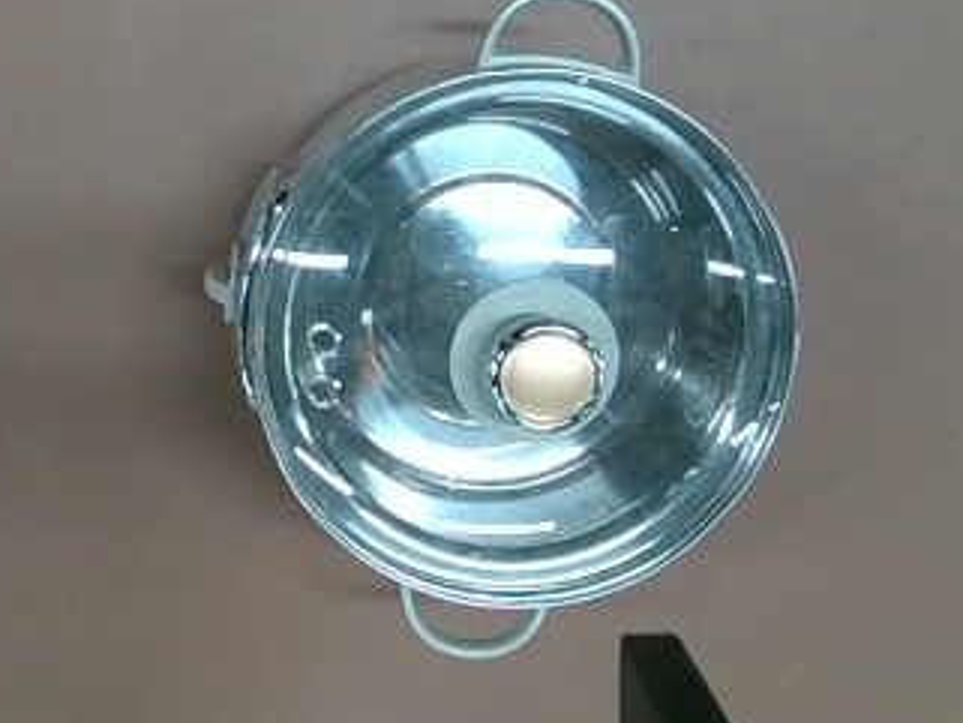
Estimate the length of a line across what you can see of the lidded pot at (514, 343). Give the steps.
True span ~ 24.3 cm
Edges: (286, 482), (745, 176)
Apparent span = sqrt((745 - 286)**2 + (482 - 176)**2) = 552 px
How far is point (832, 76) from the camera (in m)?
0.625
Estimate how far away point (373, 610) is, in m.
0.656
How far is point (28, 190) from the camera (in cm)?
61.9
